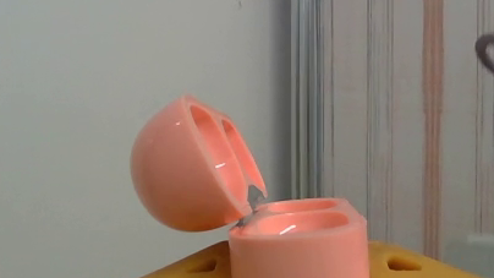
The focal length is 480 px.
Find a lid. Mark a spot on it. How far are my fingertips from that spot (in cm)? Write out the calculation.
Where the fingertips would meet: at (310, 270), depth ≈ 9.3 cm
Lid: at (195, 169), depth ≈ 8.1 cm
Ahead = object depth − fingertip depth = 8.1 − 9.3 = -1.2 cm
Right of the fingertips ≈ -2.0 cm
Down from the fingertips ≈ -2.2 cm
Straight-line distance = √(ahead² + right² + down²) = √((-1.2)² + (-2.0)² + (-2.2)²) = 3.2 cm
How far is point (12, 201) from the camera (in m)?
0.565
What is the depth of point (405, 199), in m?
0.845
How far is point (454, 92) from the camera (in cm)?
78.8
